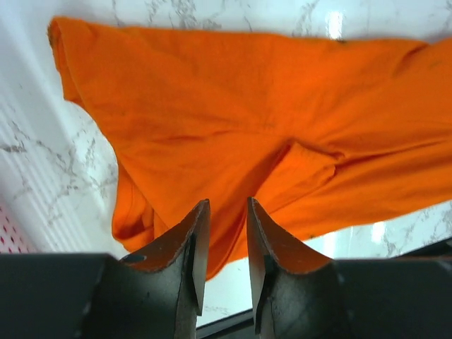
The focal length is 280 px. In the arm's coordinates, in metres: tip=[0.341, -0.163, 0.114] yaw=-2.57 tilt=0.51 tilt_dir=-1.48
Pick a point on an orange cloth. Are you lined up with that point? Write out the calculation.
Orange cloth: at (328, 130)
Spot straight below the gripper: (199, 148)
Gap right in the image ≈ 0.124 m
Gap up in the image ≈ 0.005 m
Image right, in the arm's axes = (cos(yaw), sin(yaw)) = (cos(-2.57), sin(-2.57)) = (-0.841, -0.541)
Image up, in the arm's axes = (-sin(yaw), cos(yaw)) = (0.541, -0.841)
Move = gap right × image right + gap up × image up = 0.124 × (-0.841, -0.541) + 0.005 × (0.541, -0.841) = (-0.102, -0.071) m
Target = tip + move = (0.341, -0.163) + (-0.102, -0.071) = (0.239, -0.234) m
Distance to move = √((-0.102)² + (-0.071)²) = 0.124 m
Lined up (within 0.02 m)? 0.124 ≥ 0.02, so no
